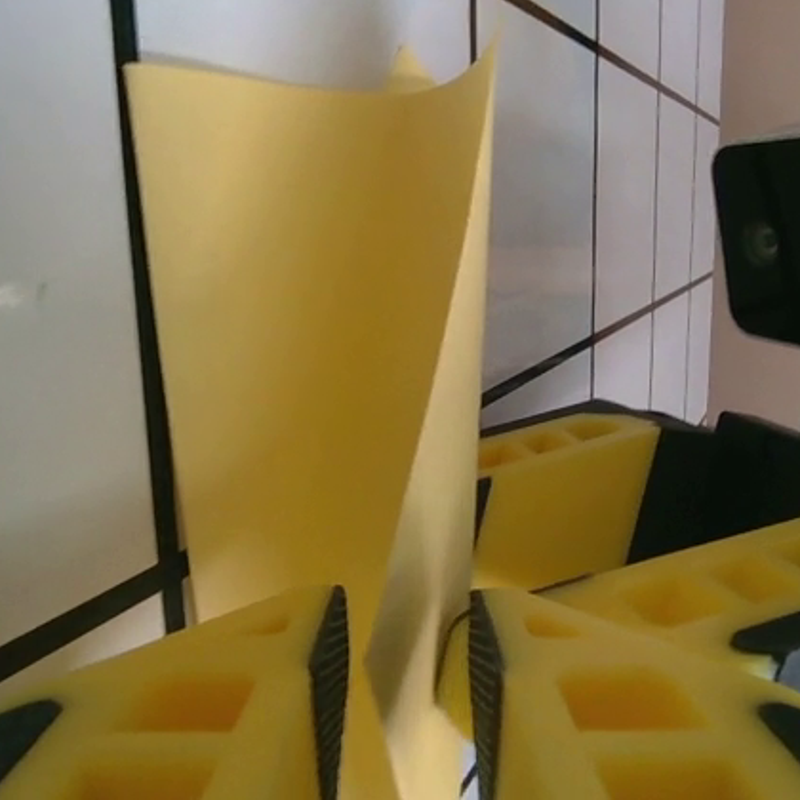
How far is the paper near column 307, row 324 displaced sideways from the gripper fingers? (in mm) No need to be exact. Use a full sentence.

The side-to-side move that centers the gripper on the paper near column 307, row 324 is 15 mm left.

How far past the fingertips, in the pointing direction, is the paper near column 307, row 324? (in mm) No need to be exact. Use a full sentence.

Only counting the approach direction, the paper near column 307, row 324 is forward of the fingertip plane by 35 mm.

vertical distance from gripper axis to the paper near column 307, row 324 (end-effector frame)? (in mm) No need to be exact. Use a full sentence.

In end-effector coordinates, the vertical delta from the gripper's pointing axis to the paper near column 307, row 324 is 25 mm up.

